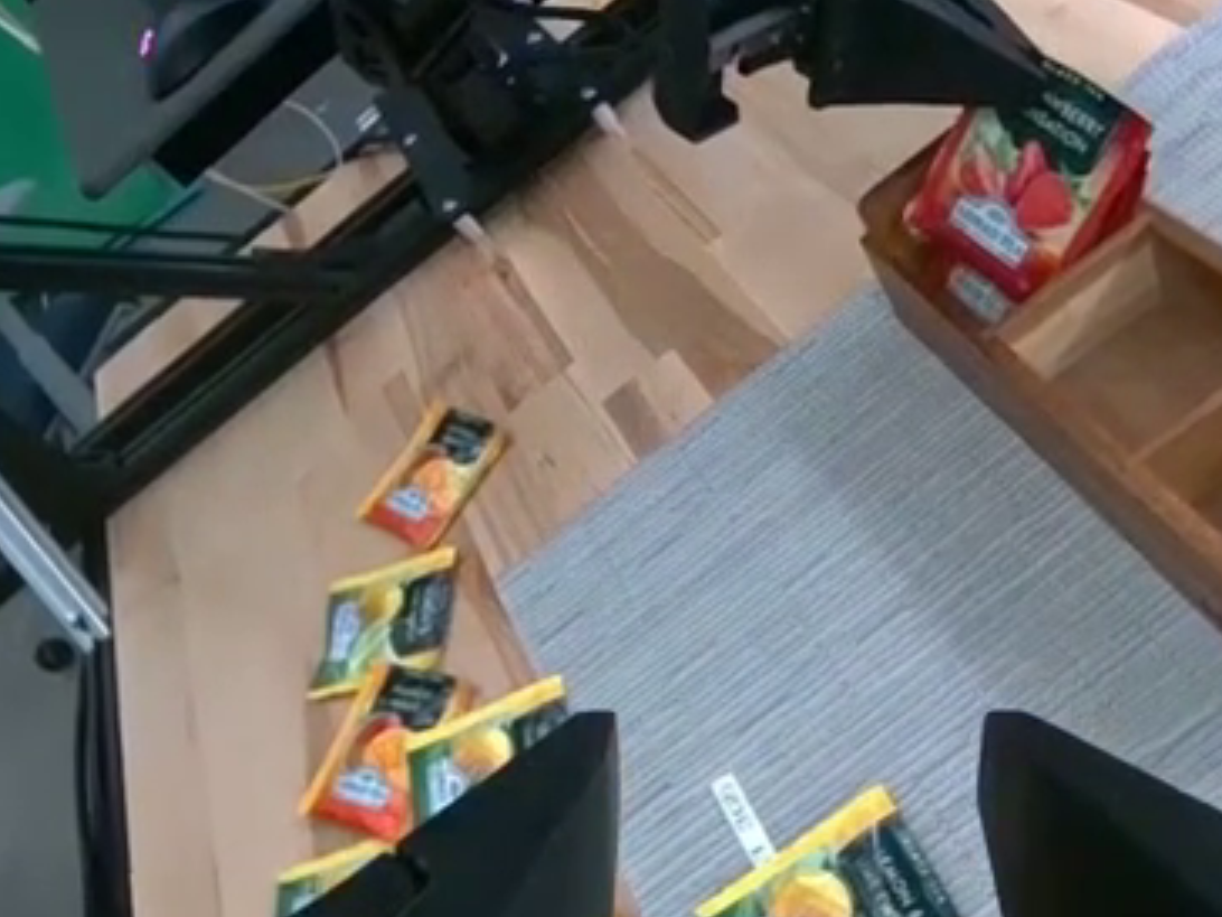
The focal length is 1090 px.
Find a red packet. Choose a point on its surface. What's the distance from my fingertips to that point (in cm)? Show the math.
Where the fingertips would meet: pixel (819, 752), depth ≈ 10.9 cm
Red packet: pixel (1025, 156), depth ≈ 37.7 cm
Ahead = object depth - fingertip depth = 37.7 - 10.9 = 26.8 cm
Right of the fingertips ≈ 9.8 cm
Down from the fingertips ≈ -16.1 cm
Total distance = √(ahead² + right² + down²) = √(26.8² + 9.8² + (-16.1)²) = 32.8 cm
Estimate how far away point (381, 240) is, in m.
0.679
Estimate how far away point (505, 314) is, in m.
0.612
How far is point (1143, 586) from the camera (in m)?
0.358
